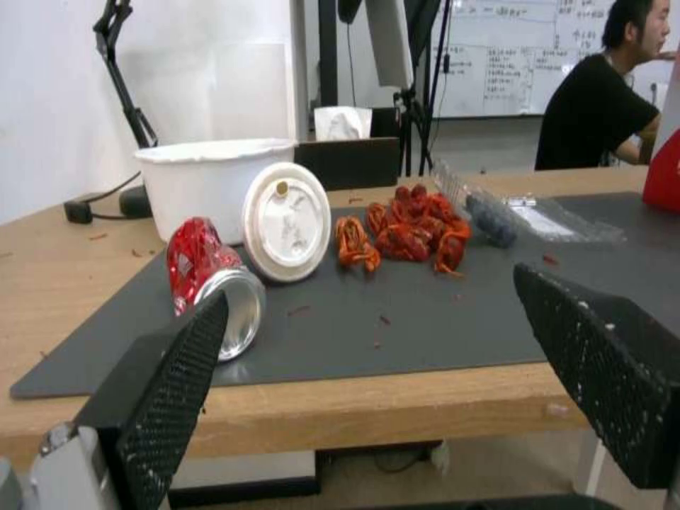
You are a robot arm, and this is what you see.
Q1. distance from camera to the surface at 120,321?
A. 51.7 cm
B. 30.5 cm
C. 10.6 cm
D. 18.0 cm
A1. B

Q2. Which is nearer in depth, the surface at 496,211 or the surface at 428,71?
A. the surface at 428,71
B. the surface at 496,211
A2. B

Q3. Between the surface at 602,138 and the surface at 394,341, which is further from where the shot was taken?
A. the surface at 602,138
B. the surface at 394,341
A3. A

